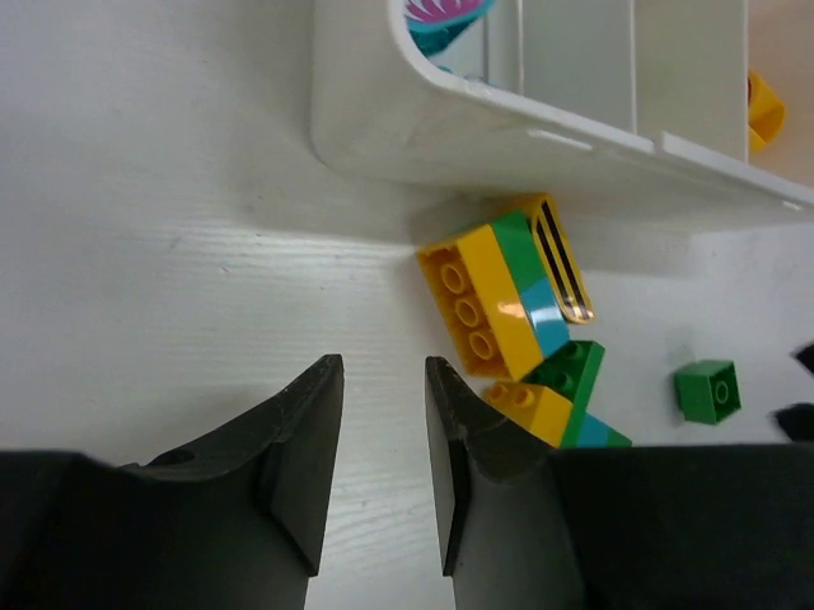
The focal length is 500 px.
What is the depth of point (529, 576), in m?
0.05
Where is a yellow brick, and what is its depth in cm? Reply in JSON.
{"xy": [538, 409], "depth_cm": 21.0}
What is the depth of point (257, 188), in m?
0.18
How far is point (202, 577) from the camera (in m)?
0.06
